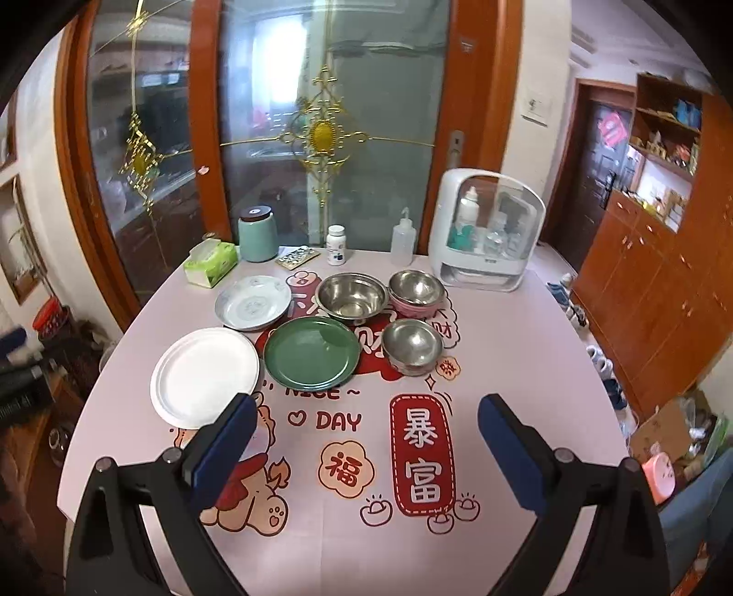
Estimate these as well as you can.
how far between the green plate at pixel x=309, y=352 and the white plate at pixel x=207, y=367
A rough figure will do. -> 206mm
Would you mind estimating how wide the green plate at pixel x=309, y=352 is? A rough figure will do. -> 178mm
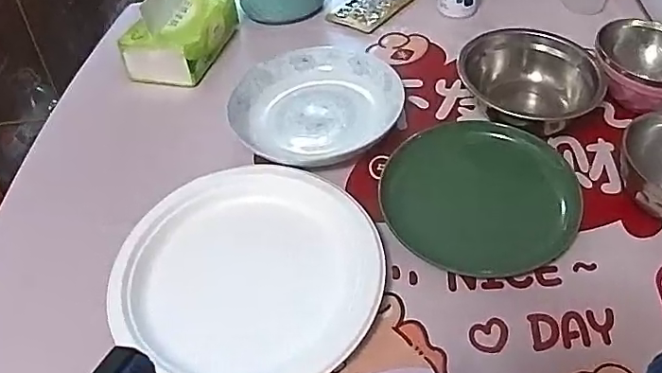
how far between the round white plate at pixel x=253, y=279 and the green plate at pixel x=479, y=198
A rough figure will do. -> 207mm
